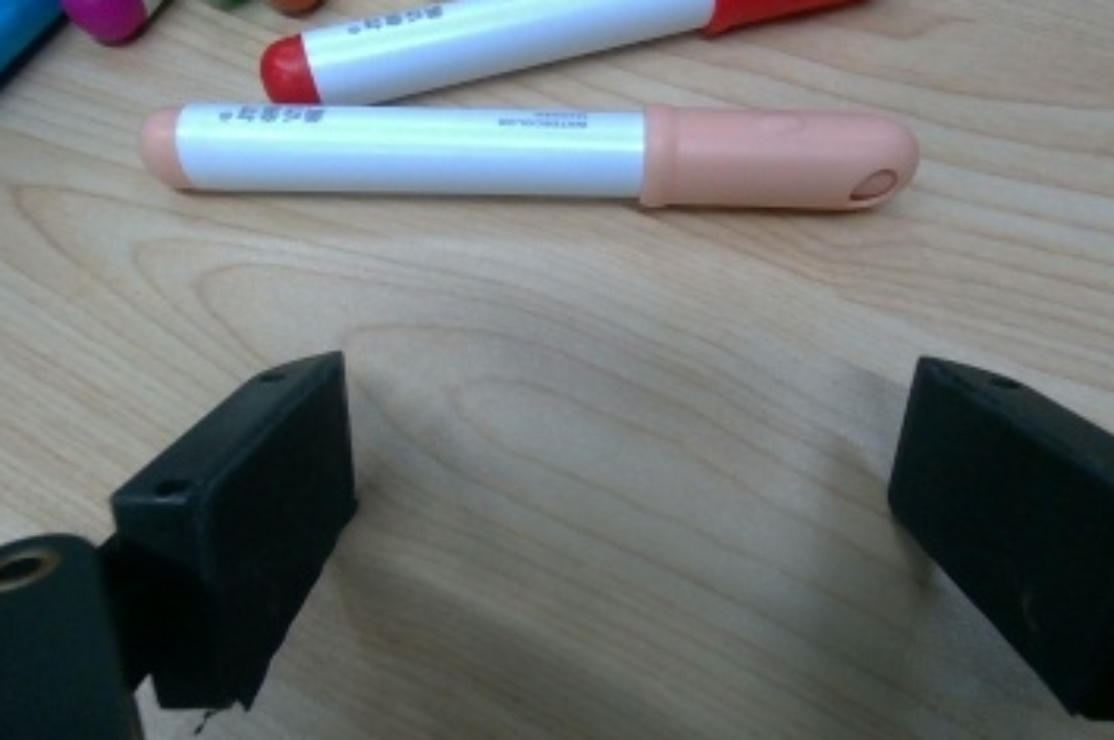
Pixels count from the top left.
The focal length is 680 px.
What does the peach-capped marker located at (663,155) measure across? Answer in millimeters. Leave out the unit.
14
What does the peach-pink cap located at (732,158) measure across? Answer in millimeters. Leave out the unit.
15
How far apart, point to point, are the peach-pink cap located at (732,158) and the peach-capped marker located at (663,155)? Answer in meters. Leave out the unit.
0.012
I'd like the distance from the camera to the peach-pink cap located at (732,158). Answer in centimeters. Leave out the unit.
11.4
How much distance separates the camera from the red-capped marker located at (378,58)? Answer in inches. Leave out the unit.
5.1
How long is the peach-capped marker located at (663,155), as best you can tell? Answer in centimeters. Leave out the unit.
13.4
